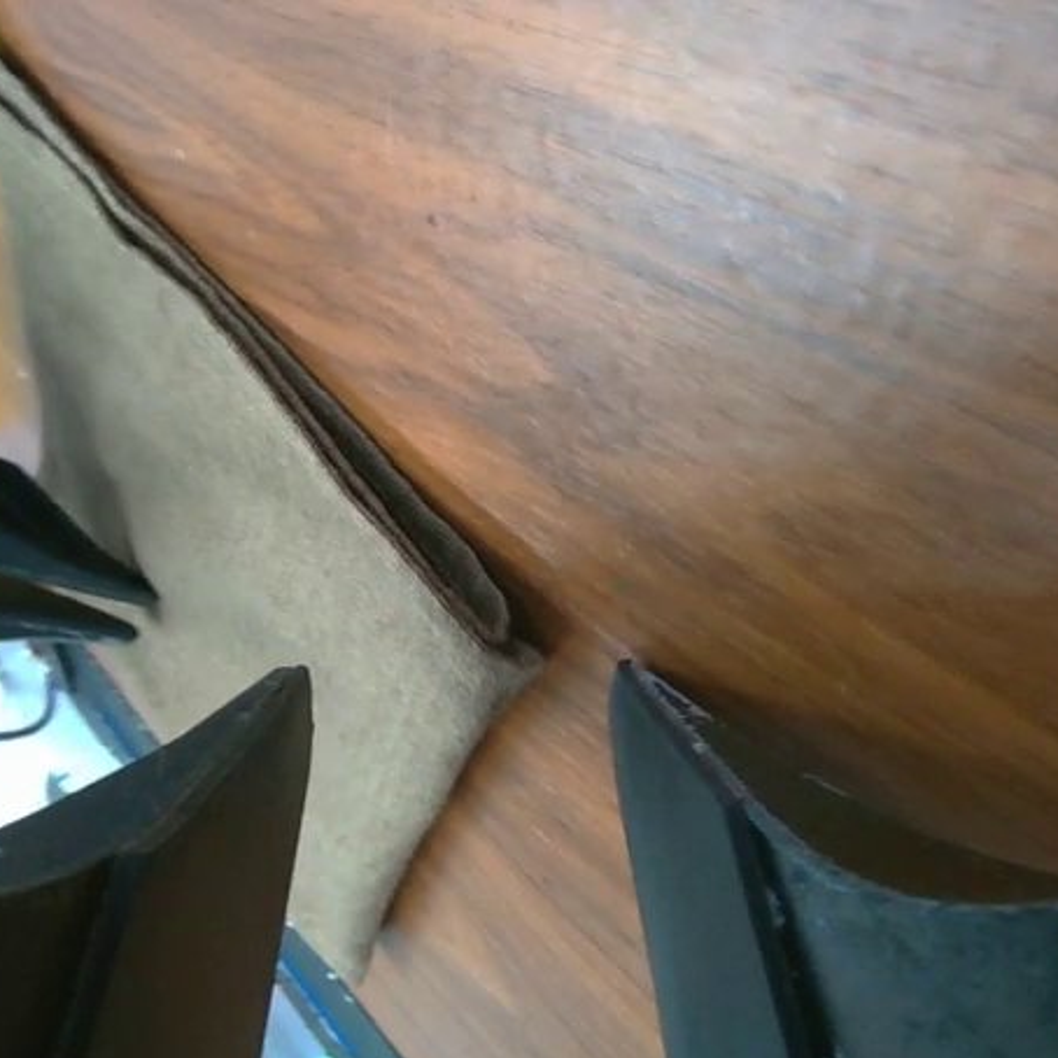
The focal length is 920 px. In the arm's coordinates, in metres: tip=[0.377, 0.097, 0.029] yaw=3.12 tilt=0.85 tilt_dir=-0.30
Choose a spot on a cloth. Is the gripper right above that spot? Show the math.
Cloth: pixel (199, 453)
Where the gripper would land: (552, 624)
Error right in the image ≈ -0.134 m
Error up in the image ≈ -0.024 m, after correcting for the viewing angle (in raw pixels, the point is above the landing spot)
Image right, in the arm's axes = (cos(yaw), sin(yaw)) = (cos(3.12), sin(3.12)) = (-1.000, 0.022)
Image up, in the arm's axes = (-sin(yaw), cos(yaw)) = (-0.022, -1.000)
Move = error right × image right + error up × image up = -0.134 × (-1.000, 0.022) + (-0.024) × (-0.022, -1.000) = (0.135, 0.021) m
Goal = tip + move = (0.377, 0.097) + (0.135, 0.021) = (0.512, 0.118) m
Distance to move = √(0.135² + 0.021²) = 0.137 m
Lined up (within 0.02 m)? 0.137 ≥ 0.02, so no
